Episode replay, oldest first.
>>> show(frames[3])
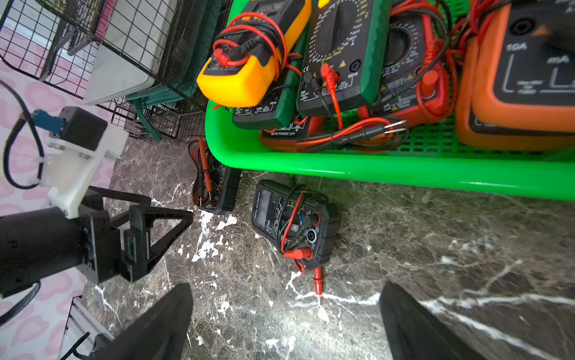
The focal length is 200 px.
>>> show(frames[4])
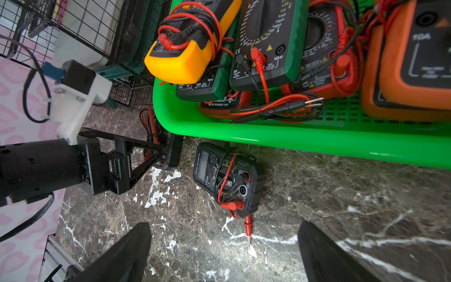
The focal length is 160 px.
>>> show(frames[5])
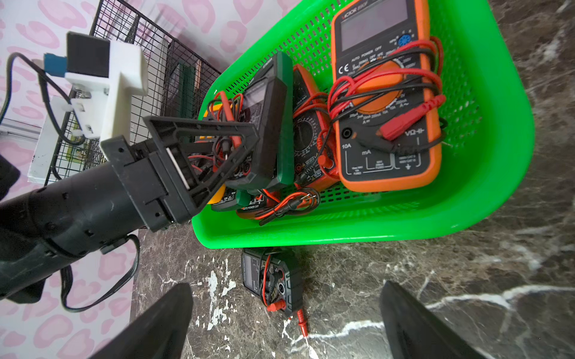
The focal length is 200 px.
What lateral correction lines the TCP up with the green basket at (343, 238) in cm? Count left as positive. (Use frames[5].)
-4.7

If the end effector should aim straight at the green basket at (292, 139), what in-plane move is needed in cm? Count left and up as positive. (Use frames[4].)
(-5.6, 3.1)

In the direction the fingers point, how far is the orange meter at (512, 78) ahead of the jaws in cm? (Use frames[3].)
6.1

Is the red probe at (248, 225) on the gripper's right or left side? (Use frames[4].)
right

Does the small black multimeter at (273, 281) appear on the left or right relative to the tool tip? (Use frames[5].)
left

